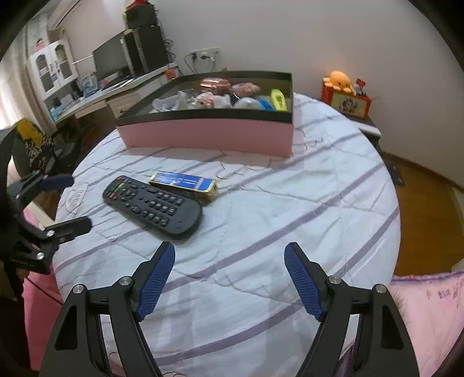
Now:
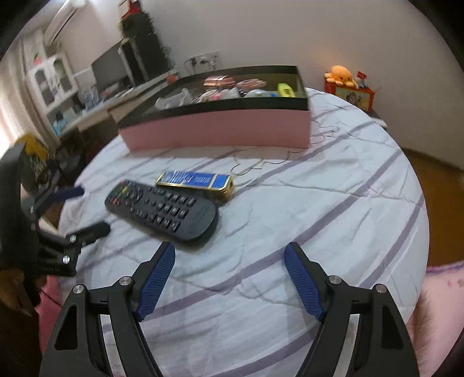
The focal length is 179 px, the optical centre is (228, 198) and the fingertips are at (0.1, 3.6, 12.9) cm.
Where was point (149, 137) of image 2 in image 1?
[145, 136]
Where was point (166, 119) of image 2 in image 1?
[161, 121]
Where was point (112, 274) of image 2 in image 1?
[108, 261]
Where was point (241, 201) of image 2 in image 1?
[222, 203]
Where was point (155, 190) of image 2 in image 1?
[149, 189]
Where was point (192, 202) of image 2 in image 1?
[180, 202]
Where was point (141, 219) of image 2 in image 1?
[135, 213]
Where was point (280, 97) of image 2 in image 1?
[267, 110]
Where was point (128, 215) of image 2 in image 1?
[124, 209]
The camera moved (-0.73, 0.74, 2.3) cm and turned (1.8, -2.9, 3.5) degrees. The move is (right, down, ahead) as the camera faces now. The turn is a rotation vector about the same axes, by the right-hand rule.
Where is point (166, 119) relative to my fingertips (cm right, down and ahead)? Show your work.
Match in image 1: (161, 121)
Lens distortion: noticeable, but triangulation still works here
Without the rotation = (161, 121) rotated by (-1.8, 2.9, -3.5) degrees = (168, 133)
Disparity in y = 133 - 119 = 14 px
Pixels from centre = 133 - 198 = -65 px
Depth = (focal length * move down - pixels from centre * move ahead) / disparity = (179 * 0.74 - (-65) * 2.3) / 14 = (132.46 - (-149.5)) / 14 = 281.96 / 14 = 20.1 cm
Right of the camera ≈ -7.9 cm
Down from the camera ≈ -10.0 cm
From the fingertips = (right, down, depth) - fingertips = (-7.9, -10.0, 20.1) - (0.1, 3.6, 12.9) = (-8.0, -13.6, 7.2) cm
Between the fingers? no
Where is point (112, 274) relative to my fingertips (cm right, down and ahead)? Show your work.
Match in image 1: (108, 261)
Lens distortion: too large to triangulate
Depth by eye ≈ 12.4 cm
Right of the camera ≈ -10.3 cm
Down from the camera ≈ 6.7 cm
From the fingertips = (right, down, depth) - fingertips = (-10.3, 6.7, 12.4) - (0.1, 3.6, 12.9) = (-10.4, 3.1, -0.5) cm
Between the fingers? no
